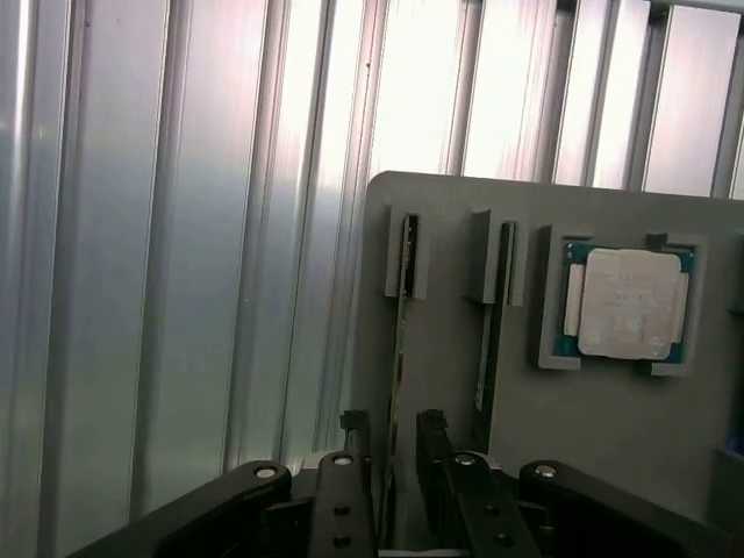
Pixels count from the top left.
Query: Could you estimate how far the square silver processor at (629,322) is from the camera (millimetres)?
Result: 181
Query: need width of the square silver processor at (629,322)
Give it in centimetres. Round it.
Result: 4
